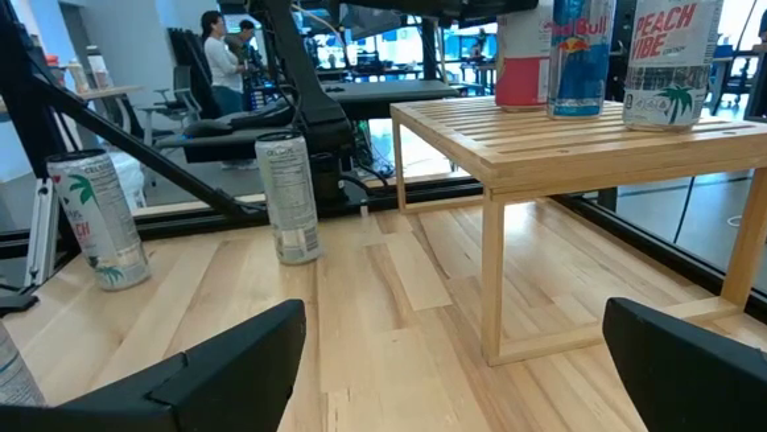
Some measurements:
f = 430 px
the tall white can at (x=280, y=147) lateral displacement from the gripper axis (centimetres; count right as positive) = -16.7
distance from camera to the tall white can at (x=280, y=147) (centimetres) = 47.6
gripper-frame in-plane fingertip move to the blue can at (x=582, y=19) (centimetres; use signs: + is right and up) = [13.2, 10.6]
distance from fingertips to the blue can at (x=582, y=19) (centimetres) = 36.2
